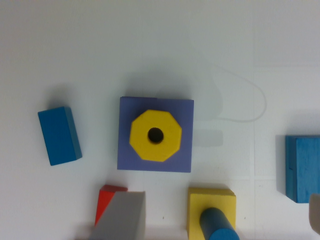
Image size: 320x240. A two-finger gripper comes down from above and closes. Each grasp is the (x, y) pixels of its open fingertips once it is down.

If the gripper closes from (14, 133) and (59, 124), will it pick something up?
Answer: No

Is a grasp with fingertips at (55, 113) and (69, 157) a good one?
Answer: No

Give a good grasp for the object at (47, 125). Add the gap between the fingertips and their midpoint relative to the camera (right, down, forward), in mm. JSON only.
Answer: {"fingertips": [[40, 140], [85, 129]], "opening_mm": 53, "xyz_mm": [-113, 18, 356]}

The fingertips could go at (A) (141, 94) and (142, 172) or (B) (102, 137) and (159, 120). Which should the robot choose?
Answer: A

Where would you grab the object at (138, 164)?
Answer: [[116, 132], [194, 134]]

